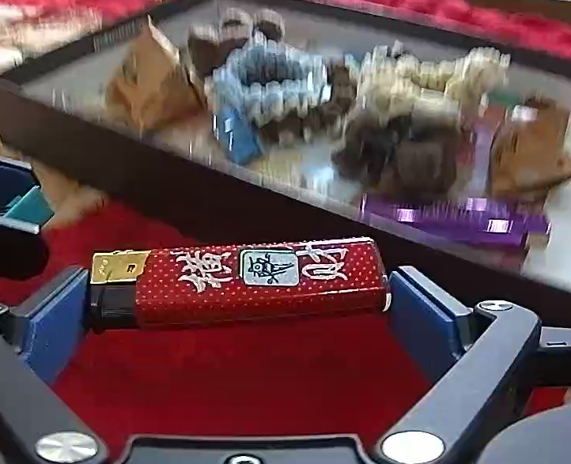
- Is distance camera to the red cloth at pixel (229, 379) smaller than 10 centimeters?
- no
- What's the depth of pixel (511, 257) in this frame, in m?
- 0.23 meters
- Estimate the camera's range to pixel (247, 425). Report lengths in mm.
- 178 millimeters
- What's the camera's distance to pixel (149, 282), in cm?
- 14 centimeters
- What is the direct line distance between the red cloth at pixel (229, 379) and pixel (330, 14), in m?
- 0.29 meters
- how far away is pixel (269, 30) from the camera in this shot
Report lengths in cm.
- 35 centimeters
